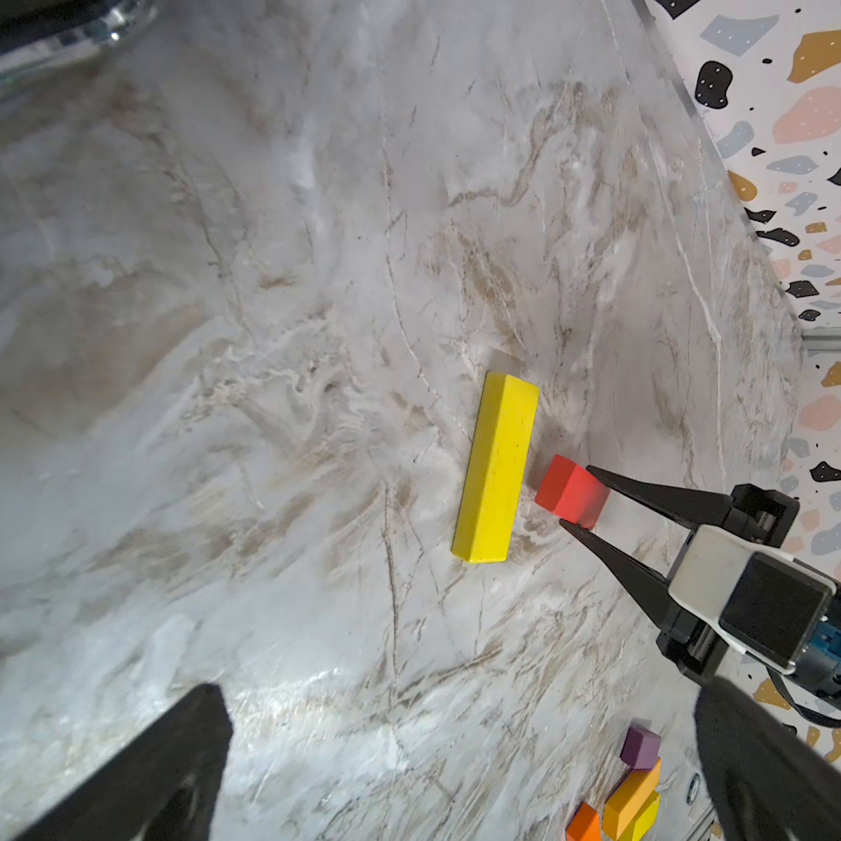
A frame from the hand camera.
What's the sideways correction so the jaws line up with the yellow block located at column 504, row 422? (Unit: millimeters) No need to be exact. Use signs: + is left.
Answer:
-22
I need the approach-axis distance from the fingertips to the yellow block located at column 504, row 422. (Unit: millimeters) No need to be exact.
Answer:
150
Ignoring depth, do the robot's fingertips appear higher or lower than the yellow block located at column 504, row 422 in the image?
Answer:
lower
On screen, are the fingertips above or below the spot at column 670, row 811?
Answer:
above
